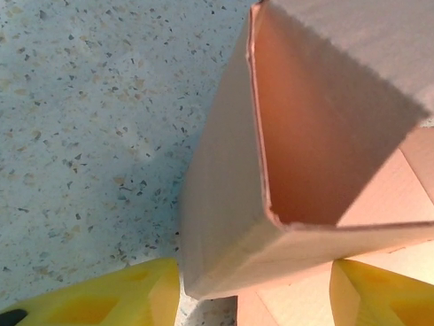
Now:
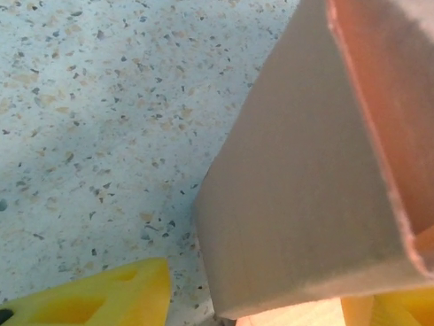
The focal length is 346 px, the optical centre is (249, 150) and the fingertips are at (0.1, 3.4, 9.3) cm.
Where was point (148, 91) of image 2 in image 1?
[100, 66]
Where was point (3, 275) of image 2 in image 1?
out of view
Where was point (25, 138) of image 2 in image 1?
out of view
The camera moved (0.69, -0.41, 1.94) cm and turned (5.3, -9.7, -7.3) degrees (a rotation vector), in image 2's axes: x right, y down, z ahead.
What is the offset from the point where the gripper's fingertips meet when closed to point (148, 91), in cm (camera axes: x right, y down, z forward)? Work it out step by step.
Same point in image 1: (100, 66)
Lens distortion: small
With the camera's turn undone = (100, 66) rotated by (-5.3, 9.7, 7.3) degrees = (176, 89)
Disparity in x = 176 - 148 = 28 px
Pixels from centre = 176 - 249 = -73 px
Depth = (focal length * move right - pixels from centre * move ahead) / disparity = (346 * 0.69 - (-73) * 1.94) / 28 = (238.74 - (-141.62)) / 28 = 380.36 / 28 = 13.6 cm
Right of the camera = (x - centre x) * depth / focal length = (148 - 249) * 13.6 / 346 = -4.0 cm
Down from the camera = (y - centre y) * depth / focal length = (91 - 150) * 13.6 / 346 = -2.3 cm
Offset = (right, down, depth) - fingertips = (-4.0, -2.3, 13.6) - (0.1, 3.4, 9.3) = (-4.1, -5.7, 4.3) cm
Between the fingers? no
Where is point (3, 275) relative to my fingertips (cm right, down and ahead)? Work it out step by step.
Same point in image 1: out of view, so can't triangulate
Estimated depth ~ 10.2 cm
Right of the camera ~ -7.4 cm
Down from the camera ~ 3.8 cm
Offset = (right, down, depth) - fingertips = (-7.4, 3.8, 10.2) - (0.1, 3.4, 9.3) = (-7.5, 0.4, 0.9) cm
Between the fingers? no
